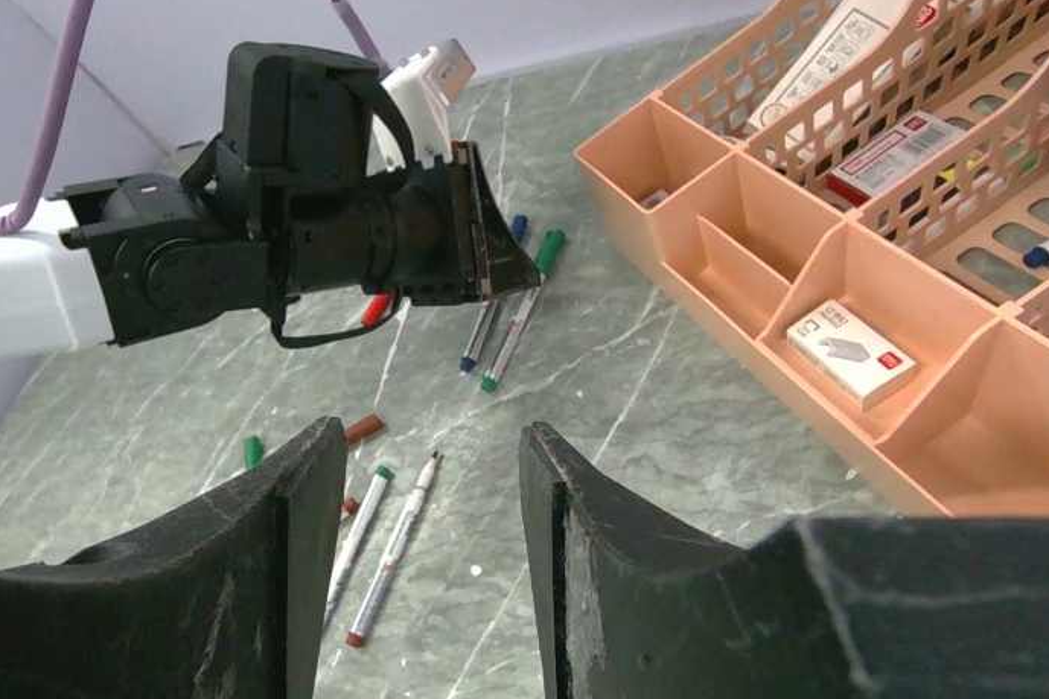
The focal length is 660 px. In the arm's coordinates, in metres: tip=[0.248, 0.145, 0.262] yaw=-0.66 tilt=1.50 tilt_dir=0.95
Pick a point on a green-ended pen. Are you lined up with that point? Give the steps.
Green-ended pen: pixel (556, 236)
Going straight down, the gripper lands at: (657, 657)
Error right in the picture ~ -0.024 m
Error up in the picture ~ 0.299 m
Picture right, in the arm's axes = (cos(yaw), sin(yaw)) = (cos(-0.66), sin(-0.66)) = (0.790, -0.613)
Picture up, in the arm's axes = (-sin(yaw), cos(yaw)) = (0.613, 0.790)
Move = error right * picture right + error up * picture up = -0.024 * (0.790, -0.613) + 0.299 * (0.613, 0.790) = (0.164, 0.251) m
New position = tip + move = (0.248, 0.145) + (0.164, 0.251) = (0.412, 0.396) m
Length of the move = sqrt(0.164**2 + 0.251**2) = 0.300 m
Lined up (within 0.02 m)? 0.300 >= 0.02, so no
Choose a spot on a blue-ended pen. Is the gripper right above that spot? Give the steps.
Blue-ended pen: pixel (484, 319)
Going straight down, the gripper lands at: (657, 657)
Error right in the picture ~ -0.086 m
Error up in the picture ~ 0.243 m
Picture right, in the arm's axes = (cos(yaw), sin(yaw)) = (cos(-0.66), sin(-0.66)) = (0.790, -0.613)
Picture up, in the arm's axes = (-sin(yaw), cos(yaw)) = (0.613, 0.790)
Move = error right * picture right + error up * picture up = -0.086 * (0.790, -0.613) + 0.243 * (0.613, 0.790) = (0.081, 0.245) m
New position = tip + move = (0.248, 0.145) + (0.081, 0.245) = (0.329, 0.390) m
Length of the move = sqrt(0.081**2 + 0.245**2) = 0.258 m
Lined up (within 0.02 m)? 0.258 >= 0.02, so no
